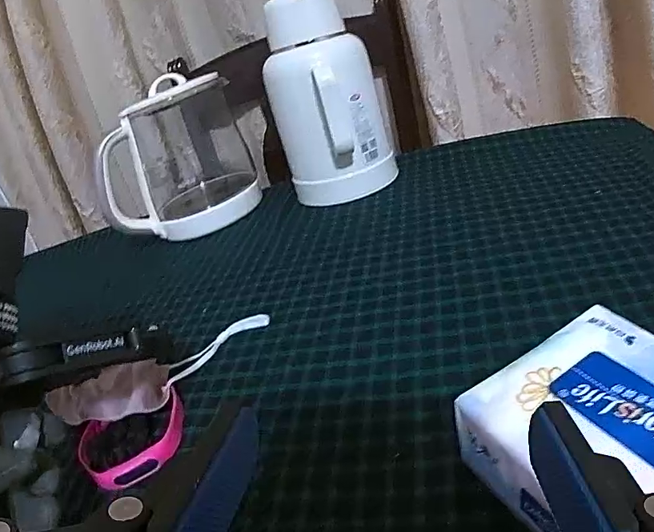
Estimate the camera's range to the spot at 435,266. In cm, please.
38 centimeters

At which pixel can you see a tissue pack, and how far away, in cm?
626,429, 14 centimeters

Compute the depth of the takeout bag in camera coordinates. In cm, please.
no takeout bag visible

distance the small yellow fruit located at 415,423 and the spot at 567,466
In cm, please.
no small yellow fruit in this image

Estimate depth: the spot at 206,160. In cm, please.
58 centimeters

